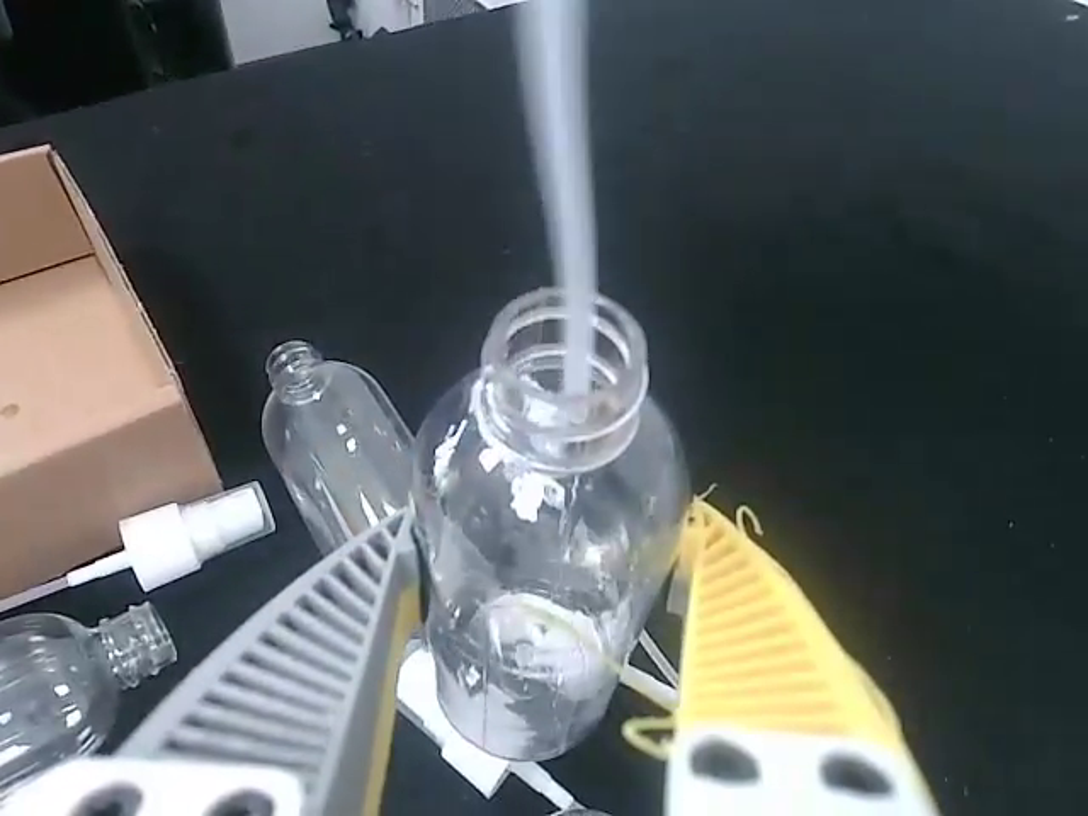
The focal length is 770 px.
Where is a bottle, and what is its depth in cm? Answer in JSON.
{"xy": [549, 493], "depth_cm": 9.8}
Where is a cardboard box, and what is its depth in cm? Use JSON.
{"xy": [104, 446], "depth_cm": 20.6}
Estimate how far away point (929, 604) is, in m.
0.254
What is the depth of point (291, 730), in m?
0.082
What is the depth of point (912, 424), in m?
0.303
